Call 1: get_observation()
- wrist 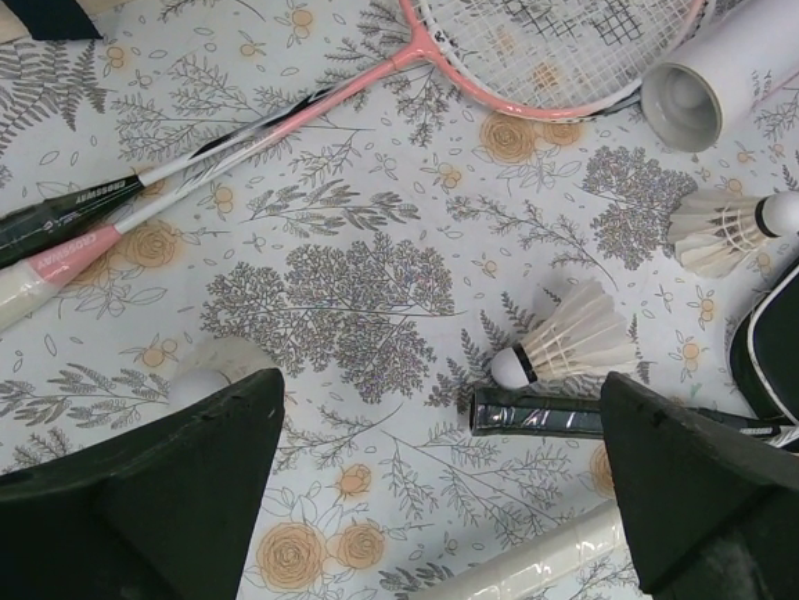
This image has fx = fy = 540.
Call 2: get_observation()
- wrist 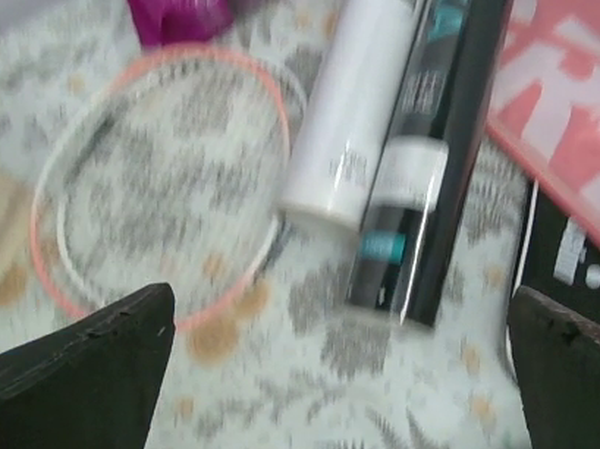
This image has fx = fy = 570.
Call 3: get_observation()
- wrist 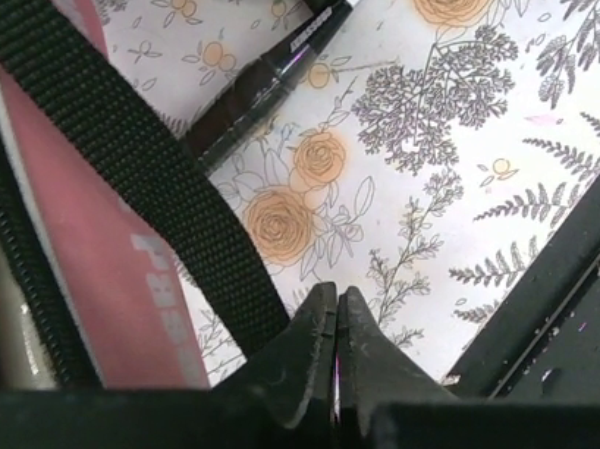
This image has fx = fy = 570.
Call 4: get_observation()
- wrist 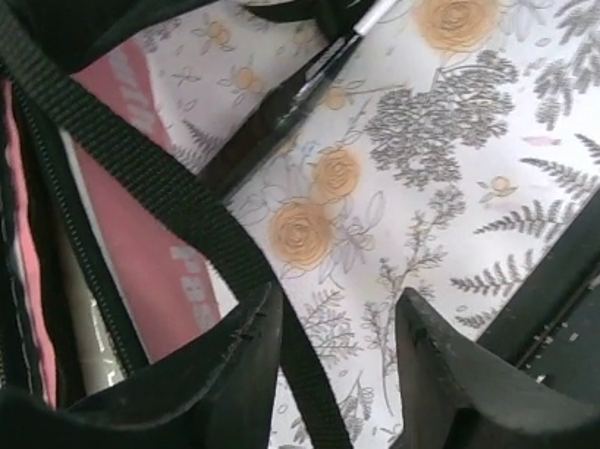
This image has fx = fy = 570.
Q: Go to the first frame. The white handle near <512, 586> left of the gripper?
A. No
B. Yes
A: A
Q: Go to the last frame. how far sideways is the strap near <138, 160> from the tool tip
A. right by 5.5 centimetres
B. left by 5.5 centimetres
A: B
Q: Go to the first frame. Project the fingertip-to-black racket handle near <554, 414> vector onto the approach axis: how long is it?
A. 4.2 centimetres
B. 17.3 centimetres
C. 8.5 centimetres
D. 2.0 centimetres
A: C
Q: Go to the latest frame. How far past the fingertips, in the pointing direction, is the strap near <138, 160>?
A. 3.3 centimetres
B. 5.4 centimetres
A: A
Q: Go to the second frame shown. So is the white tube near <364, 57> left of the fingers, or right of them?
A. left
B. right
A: B
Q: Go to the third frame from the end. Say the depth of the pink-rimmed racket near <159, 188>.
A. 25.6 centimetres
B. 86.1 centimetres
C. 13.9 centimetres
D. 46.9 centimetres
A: D
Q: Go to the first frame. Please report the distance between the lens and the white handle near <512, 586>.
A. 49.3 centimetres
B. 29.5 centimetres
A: B
